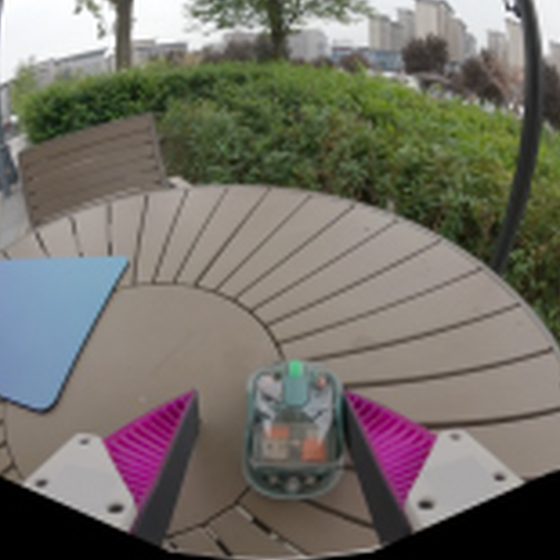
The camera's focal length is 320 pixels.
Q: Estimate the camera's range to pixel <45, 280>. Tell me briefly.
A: About 0.304 metres.
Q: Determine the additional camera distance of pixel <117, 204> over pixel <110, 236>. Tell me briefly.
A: Around 0.090 metres, I think.
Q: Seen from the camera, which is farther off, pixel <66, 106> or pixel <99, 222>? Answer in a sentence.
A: Pixel <66, 106> lies farther out.
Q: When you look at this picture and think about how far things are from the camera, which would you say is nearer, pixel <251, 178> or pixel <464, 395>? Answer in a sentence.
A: Pixel <464, 395> is nearer.
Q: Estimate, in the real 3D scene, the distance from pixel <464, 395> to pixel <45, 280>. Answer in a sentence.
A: My estimate is 0.445 metres.
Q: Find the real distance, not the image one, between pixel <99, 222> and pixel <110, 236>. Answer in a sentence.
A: I'd say 0.066 metres.
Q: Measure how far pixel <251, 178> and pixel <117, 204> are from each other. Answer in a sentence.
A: My estimate is 1.858 metres.
